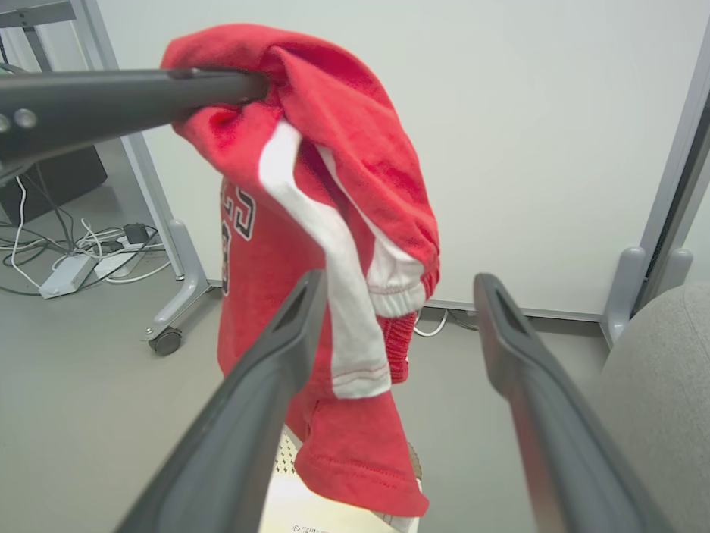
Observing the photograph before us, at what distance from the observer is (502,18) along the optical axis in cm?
48.9

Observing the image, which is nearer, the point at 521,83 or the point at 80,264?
the point at 521,83

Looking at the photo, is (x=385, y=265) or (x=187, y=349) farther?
(x=187, y=349)

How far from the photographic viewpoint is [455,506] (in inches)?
20.64

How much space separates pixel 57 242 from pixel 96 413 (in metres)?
0.964

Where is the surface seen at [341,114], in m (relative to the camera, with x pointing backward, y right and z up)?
(-0.120, -0.004, 0.049)

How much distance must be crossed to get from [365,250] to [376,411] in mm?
71

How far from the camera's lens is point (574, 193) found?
58.3cm

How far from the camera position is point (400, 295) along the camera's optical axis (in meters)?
0.130

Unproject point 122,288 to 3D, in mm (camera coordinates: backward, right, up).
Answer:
(-1139, -664, -63)

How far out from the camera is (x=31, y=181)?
1.620 meters

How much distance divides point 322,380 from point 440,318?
745 mm

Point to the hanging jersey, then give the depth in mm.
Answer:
(345, 182), 120 mm

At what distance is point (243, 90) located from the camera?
4.92 inches

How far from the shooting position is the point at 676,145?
495 mm

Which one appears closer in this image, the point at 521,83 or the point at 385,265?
the point at 385,265

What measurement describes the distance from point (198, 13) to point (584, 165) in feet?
2.216

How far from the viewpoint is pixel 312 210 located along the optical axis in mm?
118
